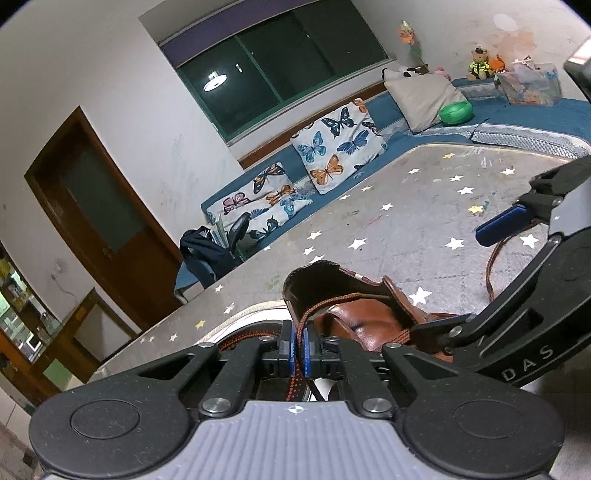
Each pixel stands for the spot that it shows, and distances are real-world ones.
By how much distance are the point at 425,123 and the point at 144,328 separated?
2.96m

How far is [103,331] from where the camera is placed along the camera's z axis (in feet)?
6.98

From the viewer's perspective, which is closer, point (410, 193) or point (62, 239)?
point (410, 193)

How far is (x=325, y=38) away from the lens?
2156mm

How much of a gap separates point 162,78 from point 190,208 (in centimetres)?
107.7

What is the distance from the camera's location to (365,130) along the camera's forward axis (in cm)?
169.0

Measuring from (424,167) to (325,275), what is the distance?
38.5cm

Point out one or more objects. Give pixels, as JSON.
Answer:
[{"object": "brown lace", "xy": [300, 337]}]

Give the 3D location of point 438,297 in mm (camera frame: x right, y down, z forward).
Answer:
(141, 37, 247)

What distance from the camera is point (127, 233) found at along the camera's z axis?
212.3 cm

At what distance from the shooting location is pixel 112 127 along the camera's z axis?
1565 mm

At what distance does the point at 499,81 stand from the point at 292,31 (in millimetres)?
2020

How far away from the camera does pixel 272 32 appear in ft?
6.71

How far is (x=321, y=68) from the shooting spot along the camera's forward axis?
2305mm

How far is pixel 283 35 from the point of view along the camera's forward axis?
2.08 metres

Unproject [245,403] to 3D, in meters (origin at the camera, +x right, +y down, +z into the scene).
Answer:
(-0.013, 0.036, 0.062)

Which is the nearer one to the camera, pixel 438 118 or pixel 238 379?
pixel 238 379

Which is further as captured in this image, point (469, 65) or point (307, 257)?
point (469, 65)
